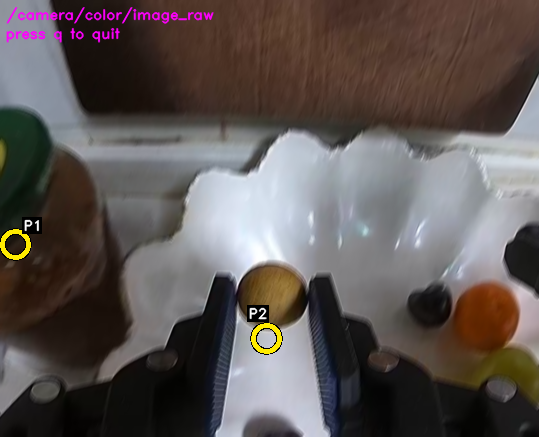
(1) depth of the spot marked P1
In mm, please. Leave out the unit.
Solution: 124
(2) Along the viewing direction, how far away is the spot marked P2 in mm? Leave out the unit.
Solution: 228
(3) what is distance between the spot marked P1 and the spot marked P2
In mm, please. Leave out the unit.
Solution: 153
